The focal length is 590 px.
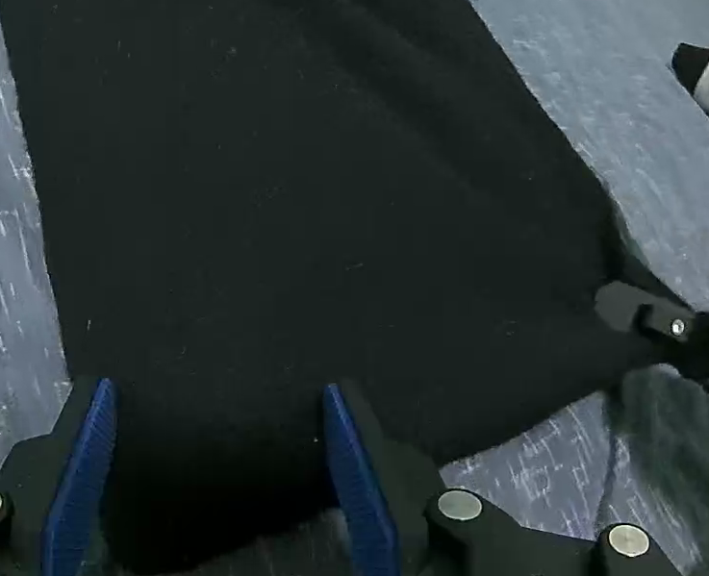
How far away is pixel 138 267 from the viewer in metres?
0.152

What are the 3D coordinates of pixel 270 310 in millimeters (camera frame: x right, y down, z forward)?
(-23, 6, 161)

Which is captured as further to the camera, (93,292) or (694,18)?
(694,18)

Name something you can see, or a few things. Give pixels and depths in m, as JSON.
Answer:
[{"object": "black garment", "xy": [271, 154], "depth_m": 0.182}]

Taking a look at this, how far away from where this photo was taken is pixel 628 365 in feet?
0.710

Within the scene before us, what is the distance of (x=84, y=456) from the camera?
8.7cm

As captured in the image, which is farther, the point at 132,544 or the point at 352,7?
the point at 352,7

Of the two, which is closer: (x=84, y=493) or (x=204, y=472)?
(x=84, y=493)

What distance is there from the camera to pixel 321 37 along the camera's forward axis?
213 millimetres

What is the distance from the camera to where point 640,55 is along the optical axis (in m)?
0.462

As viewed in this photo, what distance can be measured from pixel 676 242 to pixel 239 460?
0.976 feet

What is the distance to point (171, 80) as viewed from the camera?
179mm

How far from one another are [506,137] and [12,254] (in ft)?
0.618

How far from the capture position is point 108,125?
0.166 metres

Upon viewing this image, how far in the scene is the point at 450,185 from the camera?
21.1 cm

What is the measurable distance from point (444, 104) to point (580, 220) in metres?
0.074

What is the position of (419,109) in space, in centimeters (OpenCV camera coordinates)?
(2.7, -6.7, 21.9)

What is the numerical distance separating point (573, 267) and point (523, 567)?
172 mm
